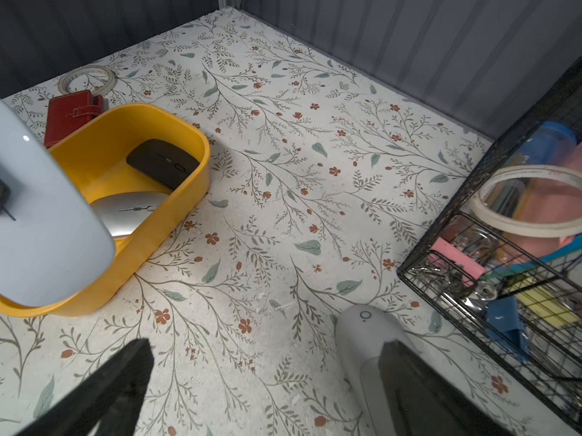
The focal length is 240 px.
To get to the flowery table cover at pixel [270, 226] in this view, which way must the pale blue mouse at pixel [43, 226] slide, left or right?
Right
To get to the flowery table cover at pixel [270, 226], must the storage box at pixel [171, 124] move right or left in the picture?
Right
Determine whether a 3.5 centimetres forward translation of the gripper moves the fingertips beyond the point level with the pale blue mouse at pixel [43, 226]. Reply YES or NO.
NO
Tell me whether the storage box at pixel [171, 124] has to head closer to the camera or farther from the camera to reach the pale blue mouse at pixel [43, 226].
Closer
Which direction on screen, down or up, brings the flowery table cover at pixel [270, 226] to the storage box at pixel [171, 124]?
Up
Imagine the robot picked up the flowery table cover at pixel [270, 226] and placed it at the pale blue mouse at pixel [43, 226]. Would it have moved the object closer to the camera or farther from the camera?
Closer
Does the storage box at pixel [171, 124] need to move down or up in the image so that it reaches the pale blue mouse at pixel [43, 226]?
Down
